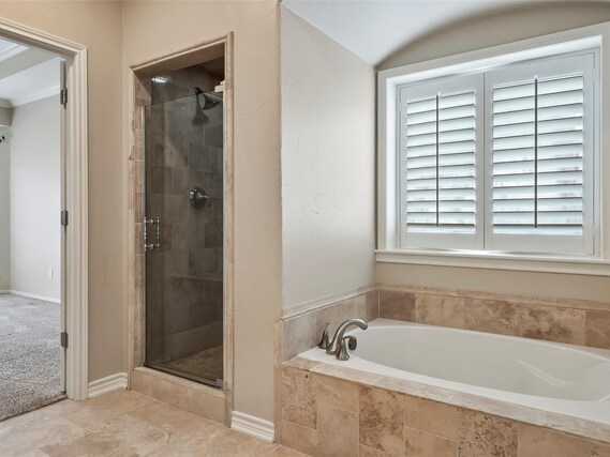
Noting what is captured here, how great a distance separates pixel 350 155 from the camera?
8.40ft

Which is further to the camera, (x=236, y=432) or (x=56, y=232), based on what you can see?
(x=56, y=232)

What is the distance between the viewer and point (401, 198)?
9.42 ft

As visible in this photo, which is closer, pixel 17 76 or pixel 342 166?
pixel 342 166

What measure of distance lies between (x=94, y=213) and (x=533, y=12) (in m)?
2.78

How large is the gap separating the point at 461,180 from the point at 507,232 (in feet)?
1.35

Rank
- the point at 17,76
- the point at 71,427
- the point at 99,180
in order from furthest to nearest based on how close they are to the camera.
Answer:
the point at 17,76 > the point at 99,180 > the point at 71,427

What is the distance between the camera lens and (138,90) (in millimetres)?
2632

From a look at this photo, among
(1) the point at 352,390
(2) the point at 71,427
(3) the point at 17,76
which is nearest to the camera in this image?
(1) the point at 352,390

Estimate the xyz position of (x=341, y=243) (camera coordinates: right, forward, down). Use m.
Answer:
(0.21, 2.47, 0.09)

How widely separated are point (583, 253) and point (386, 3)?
170 centimetres

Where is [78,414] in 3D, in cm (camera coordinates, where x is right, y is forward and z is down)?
(-123, 221, 101)

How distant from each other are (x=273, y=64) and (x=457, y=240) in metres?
1.55

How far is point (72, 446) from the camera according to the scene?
1.90 m

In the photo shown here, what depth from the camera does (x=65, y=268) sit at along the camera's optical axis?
2.41 metres

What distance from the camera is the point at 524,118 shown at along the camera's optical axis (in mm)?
2407

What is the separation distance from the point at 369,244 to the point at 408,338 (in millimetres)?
648

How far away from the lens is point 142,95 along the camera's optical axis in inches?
104

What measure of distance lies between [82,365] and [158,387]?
1.52ft

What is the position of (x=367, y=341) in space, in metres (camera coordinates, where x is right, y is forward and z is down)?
(0.36, 2.46, 0.67)

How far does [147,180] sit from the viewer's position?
2684 mm

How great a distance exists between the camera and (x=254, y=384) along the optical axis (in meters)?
2.06

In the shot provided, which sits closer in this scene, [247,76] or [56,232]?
[247,76]
